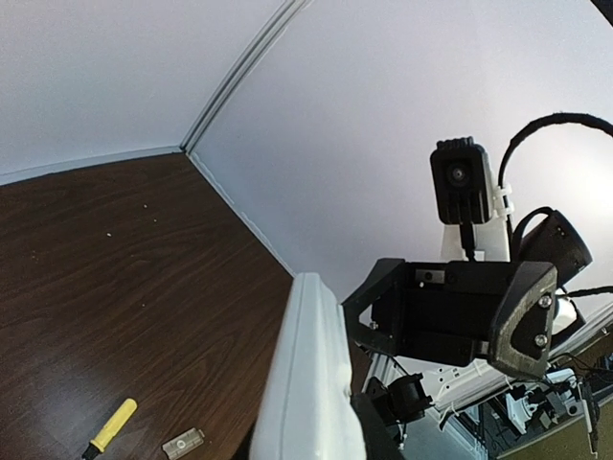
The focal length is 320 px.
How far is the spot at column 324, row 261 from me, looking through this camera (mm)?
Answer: 769 mm
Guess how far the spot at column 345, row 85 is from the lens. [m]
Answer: 0.637 m
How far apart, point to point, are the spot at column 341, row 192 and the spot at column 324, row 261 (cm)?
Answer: 17.2 cm
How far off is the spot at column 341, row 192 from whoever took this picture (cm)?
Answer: 70.7 cm
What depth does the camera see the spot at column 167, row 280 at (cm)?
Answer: 49.5 cm
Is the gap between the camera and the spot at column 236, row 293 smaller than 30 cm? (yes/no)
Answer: no
